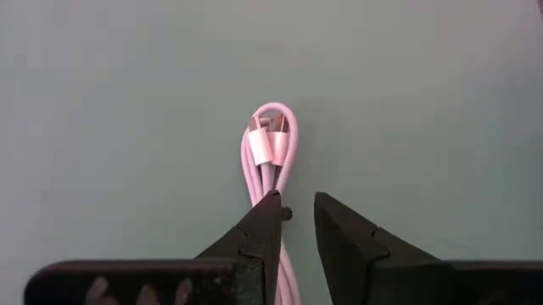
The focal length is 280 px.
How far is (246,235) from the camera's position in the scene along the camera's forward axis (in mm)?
68

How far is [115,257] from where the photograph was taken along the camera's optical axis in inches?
5.15

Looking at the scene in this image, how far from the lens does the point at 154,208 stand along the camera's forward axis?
0.142 meters

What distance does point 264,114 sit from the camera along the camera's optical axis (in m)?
0.149

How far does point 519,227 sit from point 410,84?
11.9cm

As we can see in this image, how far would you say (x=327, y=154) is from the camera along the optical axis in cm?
17.0

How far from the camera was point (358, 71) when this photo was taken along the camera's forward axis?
19.2 cm

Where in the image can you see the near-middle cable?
(269, 166)

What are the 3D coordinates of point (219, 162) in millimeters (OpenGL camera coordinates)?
(-31, -4, -156)

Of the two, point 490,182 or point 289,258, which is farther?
point 490,182

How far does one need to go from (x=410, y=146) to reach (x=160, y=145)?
0.513 feet

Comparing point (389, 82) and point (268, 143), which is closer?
point (268, 143)

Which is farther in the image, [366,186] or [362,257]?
[366,186]

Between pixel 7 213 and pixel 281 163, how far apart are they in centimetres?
13.1

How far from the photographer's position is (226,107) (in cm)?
16.7

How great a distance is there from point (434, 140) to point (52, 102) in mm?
235

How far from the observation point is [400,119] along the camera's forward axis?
0.186 meters

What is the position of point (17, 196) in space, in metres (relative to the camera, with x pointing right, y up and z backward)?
(-0.124, -0.020, -0.131)
